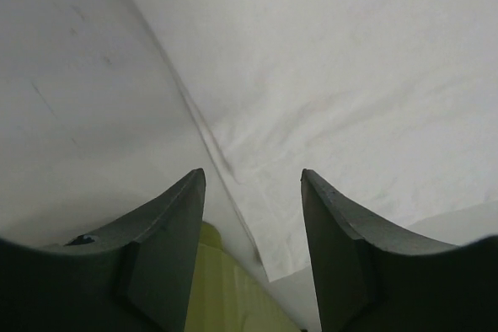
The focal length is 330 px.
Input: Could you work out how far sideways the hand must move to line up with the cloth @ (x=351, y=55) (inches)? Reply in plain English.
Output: Measured sideways from the fingers, the position of the cloth @ (x=351, y=55) is 2.3 in right.
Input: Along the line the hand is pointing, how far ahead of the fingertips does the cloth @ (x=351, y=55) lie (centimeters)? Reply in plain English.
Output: The cloth @ (x=351, y=55) lies ahead of the gripper tips, along the gripper axis, by 8.3 cm.
